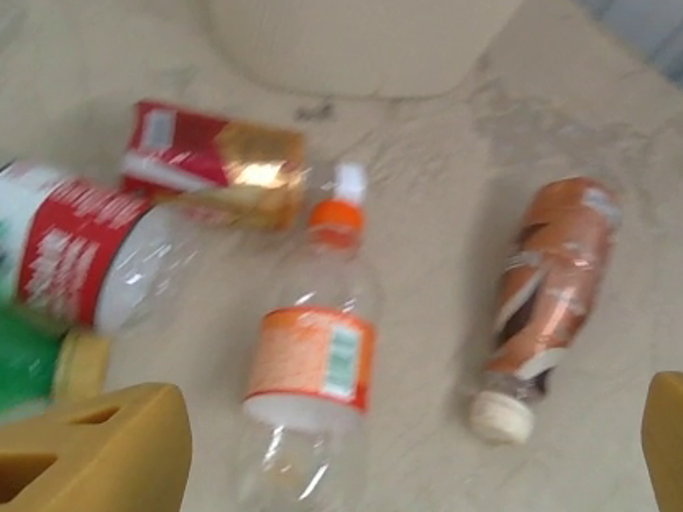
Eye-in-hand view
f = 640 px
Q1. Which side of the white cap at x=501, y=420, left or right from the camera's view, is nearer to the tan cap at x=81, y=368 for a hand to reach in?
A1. Left.

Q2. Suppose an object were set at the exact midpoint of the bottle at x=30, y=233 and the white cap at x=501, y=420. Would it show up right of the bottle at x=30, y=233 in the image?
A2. Yes.

